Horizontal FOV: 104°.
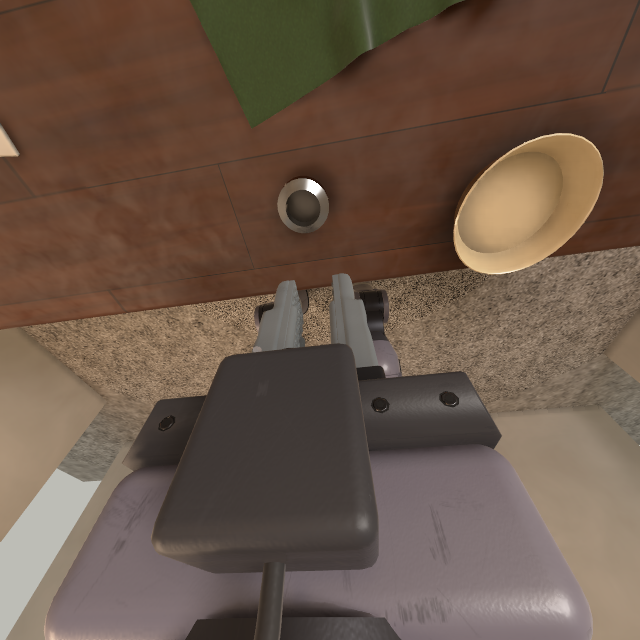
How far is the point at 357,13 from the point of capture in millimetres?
201

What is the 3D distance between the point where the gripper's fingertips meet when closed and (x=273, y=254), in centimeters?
21.0

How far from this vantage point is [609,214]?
31.2cm

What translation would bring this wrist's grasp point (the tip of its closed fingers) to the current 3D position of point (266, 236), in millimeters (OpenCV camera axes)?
(-68, -95, 171)

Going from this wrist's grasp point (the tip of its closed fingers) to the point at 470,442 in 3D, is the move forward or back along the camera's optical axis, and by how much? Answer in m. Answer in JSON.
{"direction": "back", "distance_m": 0.100}

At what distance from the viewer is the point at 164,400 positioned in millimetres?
79

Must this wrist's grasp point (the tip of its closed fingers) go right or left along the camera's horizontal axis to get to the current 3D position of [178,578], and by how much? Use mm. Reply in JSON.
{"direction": "left", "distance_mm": 24}

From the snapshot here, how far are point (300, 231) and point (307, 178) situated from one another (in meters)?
0.058

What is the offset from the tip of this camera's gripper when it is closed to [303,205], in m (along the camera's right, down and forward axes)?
(-0.018, -0.122, 0.141)

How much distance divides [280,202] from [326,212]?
0.054 metres

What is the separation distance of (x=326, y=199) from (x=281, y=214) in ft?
0.180

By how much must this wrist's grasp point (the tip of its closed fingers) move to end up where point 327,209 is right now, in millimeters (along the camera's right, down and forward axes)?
(11, -114, 133)

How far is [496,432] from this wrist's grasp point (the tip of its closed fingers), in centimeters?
11.6

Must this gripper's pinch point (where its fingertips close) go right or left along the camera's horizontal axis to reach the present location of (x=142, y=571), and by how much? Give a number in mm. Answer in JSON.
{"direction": "left", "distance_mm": 31}

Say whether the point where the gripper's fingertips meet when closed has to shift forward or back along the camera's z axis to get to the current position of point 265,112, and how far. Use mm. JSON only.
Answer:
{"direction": "forward", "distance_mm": 91}

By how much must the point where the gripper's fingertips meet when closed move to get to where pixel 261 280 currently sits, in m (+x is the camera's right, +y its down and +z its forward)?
(-0.084, -0.043, 0.211)

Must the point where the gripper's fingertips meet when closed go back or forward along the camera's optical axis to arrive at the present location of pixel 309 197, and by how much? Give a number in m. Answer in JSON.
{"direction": "forward", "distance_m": 0.136}

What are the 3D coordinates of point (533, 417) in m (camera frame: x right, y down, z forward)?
(1.610, 0.735, 1.884)

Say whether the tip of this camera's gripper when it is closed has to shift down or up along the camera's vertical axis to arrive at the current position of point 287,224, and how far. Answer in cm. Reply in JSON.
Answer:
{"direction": "up", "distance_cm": 10.0}

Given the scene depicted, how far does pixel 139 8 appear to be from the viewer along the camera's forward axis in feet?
0.684
